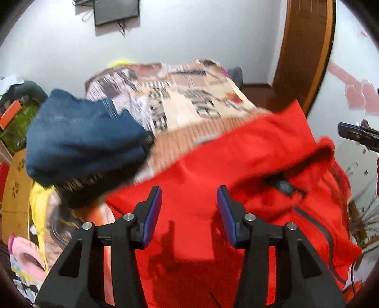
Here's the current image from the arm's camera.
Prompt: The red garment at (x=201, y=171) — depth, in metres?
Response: It's roughly 0.238 m from the lens.

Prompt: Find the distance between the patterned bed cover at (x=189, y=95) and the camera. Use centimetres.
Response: It's roughly 43.4 cm from the lens.

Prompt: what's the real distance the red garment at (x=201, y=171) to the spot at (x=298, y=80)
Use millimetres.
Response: It's about 2071 mm.

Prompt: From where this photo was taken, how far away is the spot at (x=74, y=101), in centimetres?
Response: About 26.9 cm from the camera.

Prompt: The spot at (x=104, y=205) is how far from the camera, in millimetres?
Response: 272 mm or so.

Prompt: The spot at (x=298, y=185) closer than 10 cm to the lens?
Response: no

